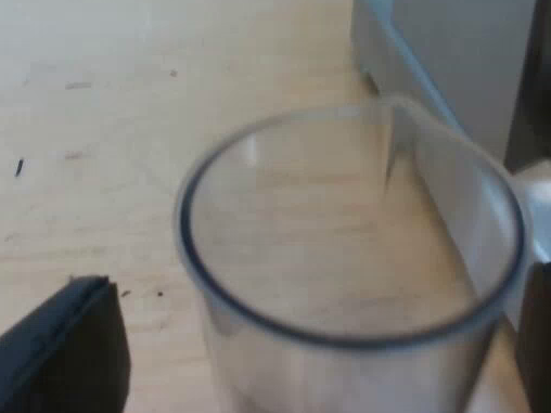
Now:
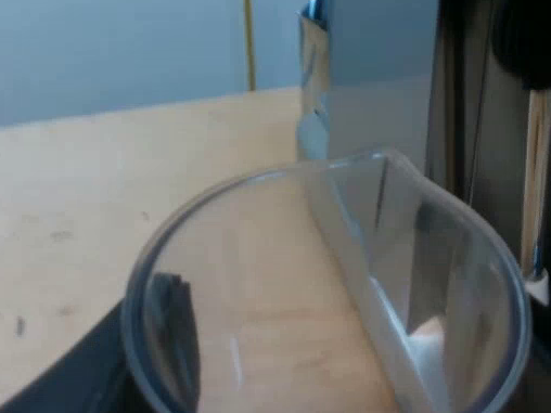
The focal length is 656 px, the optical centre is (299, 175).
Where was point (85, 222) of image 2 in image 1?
[104, 75]
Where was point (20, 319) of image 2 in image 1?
[21, 161]
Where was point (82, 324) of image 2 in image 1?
[92, 171]
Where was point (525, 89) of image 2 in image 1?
out of view
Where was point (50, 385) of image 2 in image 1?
on the gripper
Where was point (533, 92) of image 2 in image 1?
out of view
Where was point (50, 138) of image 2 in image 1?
out of view
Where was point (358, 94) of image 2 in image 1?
out of view
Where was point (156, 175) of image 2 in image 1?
[189, 36]
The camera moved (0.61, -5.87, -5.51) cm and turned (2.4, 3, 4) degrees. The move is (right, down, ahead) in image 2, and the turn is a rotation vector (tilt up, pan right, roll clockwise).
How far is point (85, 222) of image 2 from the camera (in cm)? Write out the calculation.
In image 1: (104, 75)
Lens distortion: small
Without the rotation = (104, 75) rotated by (-2.4, -3, -4) degrees = (61, 117)
Disparity in y = 117 - 222 = -105 px
Pixels from centre = 117 - 175 = -58 px
Depth = (focal length * move down - pixels from centre * move ahead) / disparity = (656 * (-5.87) - (-58) * (-5.51)) / (-105) = (-3850.72 - 319.58) / (-105) = -4170.3 / (-105) = 39.7 cm
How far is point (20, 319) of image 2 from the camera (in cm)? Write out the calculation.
In image 1: (21, 161)
Lens distortion: small
Without the rotation = (21, 161) rotated by (-2.4, -3, -4) degrees = (-20, 210)
Disparity in y = 210 - 319 = -109 px
Pixels from centre = 210 - 175 = 35 px
Depth = (focal length * move down - pixels from centre * move ahead) / disparity = (656 * (-5.87) - 35 * (-5.51)) / (-109) = (-3850.72 - (-192.85)) / (-109) = -3657.87 / (-109) = 33.6 cm
